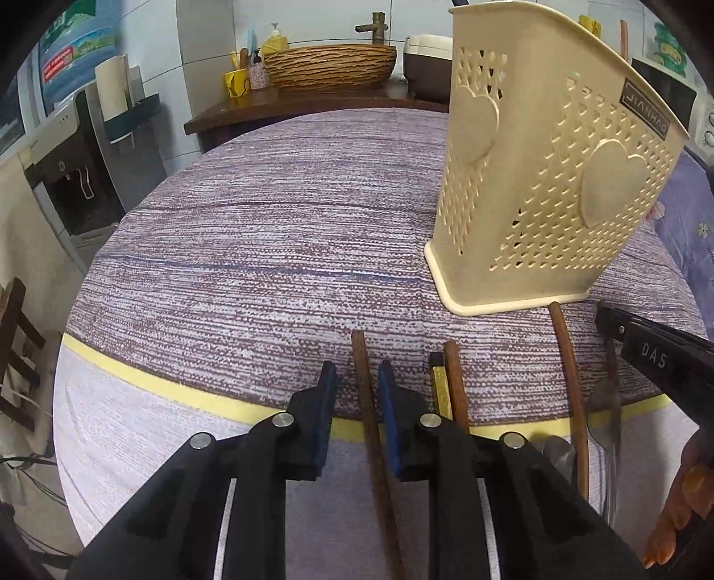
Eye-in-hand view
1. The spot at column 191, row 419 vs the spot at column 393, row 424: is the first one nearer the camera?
No.
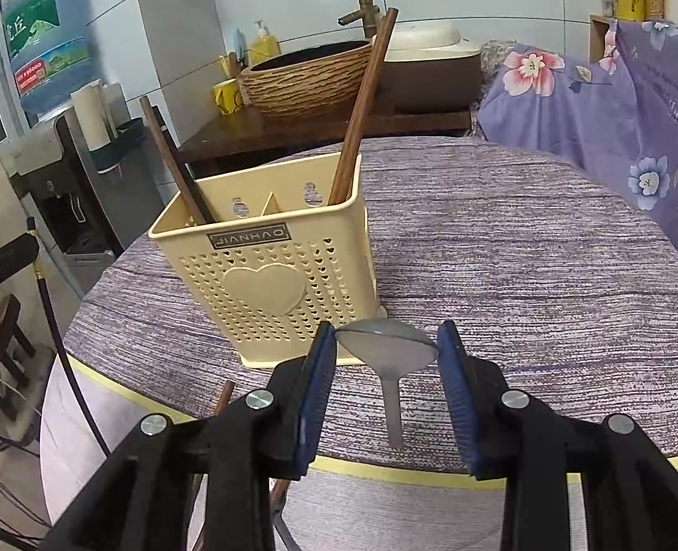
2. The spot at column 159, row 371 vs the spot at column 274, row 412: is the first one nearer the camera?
No.
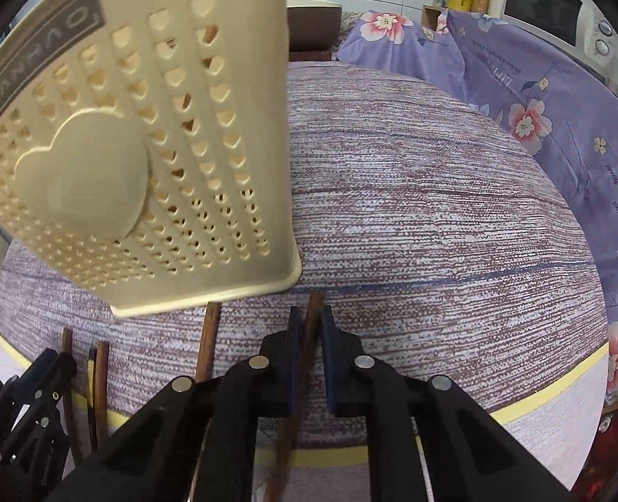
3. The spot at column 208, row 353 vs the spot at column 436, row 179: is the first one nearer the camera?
Yes.
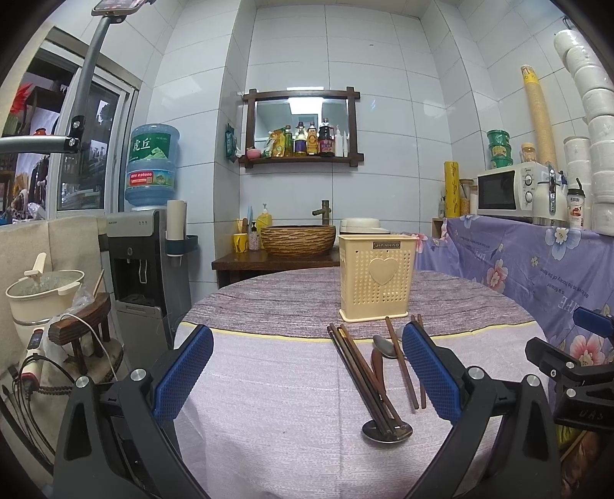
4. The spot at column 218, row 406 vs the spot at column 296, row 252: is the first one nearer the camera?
Yes.
